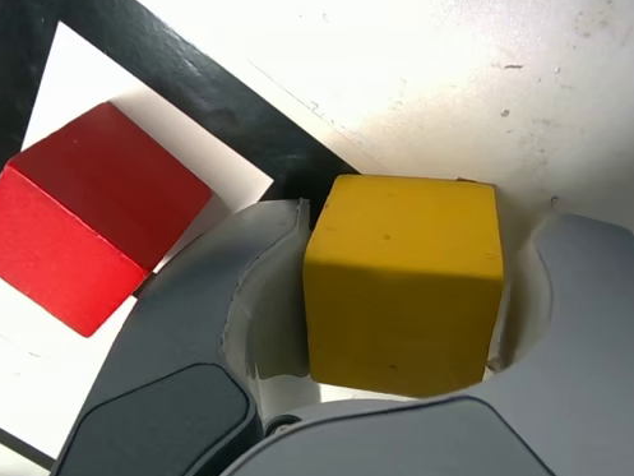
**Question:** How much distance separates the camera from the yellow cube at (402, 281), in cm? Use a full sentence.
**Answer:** Looking through the camera, the yellow cube at (402, 281) is about 10.0 cm away.

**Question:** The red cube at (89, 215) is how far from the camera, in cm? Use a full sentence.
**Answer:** The camera is separated from the red cube at (89, 215) by 11.5 cm.

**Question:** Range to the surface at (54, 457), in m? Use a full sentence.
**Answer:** The z-distance from the camera to the surface at (54, 457) is 0.283 m.

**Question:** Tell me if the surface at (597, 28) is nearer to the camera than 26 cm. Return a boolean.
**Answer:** True

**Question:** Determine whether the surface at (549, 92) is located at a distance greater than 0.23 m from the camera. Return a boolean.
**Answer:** False

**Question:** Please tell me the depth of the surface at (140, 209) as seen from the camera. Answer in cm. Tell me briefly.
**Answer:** The depth of the surface at (140, 209) is 12.6 cm.

